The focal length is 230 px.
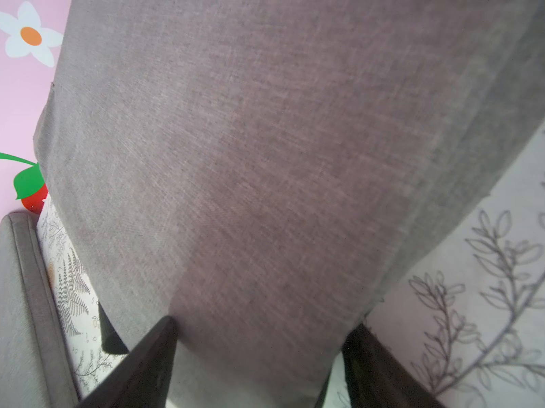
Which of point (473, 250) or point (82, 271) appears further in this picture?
point (82, 271)

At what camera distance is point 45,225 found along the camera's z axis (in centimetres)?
33.7

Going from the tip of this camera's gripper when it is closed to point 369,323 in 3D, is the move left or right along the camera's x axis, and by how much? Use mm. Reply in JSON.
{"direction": "right", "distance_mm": 44}

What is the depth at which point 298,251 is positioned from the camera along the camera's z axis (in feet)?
0.243

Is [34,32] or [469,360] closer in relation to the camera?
[469,360]

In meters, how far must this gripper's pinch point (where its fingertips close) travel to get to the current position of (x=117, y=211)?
0.096

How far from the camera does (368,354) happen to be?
7.6 cm

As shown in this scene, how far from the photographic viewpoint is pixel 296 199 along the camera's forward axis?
0.243 ft

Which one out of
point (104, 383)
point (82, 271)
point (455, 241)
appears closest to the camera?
point (104, 383)

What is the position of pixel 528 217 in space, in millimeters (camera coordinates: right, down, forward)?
(77, 4, 75)

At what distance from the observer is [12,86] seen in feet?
0.899

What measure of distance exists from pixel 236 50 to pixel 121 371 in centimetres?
10.8

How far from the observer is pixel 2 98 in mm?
277

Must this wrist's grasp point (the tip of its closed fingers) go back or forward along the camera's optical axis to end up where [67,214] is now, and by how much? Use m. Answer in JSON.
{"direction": "forward", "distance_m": 0.066}

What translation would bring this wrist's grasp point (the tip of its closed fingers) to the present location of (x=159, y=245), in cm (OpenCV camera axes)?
(-4.6, -3.2, 0.7)

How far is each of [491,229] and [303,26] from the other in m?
0.086

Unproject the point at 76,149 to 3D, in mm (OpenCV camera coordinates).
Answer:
(-154, -40, 169)

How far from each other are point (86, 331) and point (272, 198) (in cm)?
28.5

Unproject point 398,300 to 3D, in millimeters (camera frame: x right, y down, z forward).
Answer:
(46, 33, 89)

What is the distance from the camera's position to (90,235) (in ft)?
0.443

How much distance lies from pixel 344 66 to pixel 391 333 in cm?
8.8

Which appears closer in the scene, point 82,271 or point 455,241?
point 455,241

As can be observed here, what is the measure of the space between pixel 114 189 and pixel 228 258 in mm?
89

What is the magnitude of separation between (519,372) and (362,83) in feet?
0.301

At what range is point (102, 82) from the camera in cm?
15.5

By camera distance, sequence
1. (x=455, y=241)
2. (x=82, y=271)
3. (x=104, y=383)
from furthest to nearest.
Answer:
(x=82, y=271)
(x=455, y=241)
(x=104, y=383)

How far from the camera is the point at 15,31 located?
0.804 ft
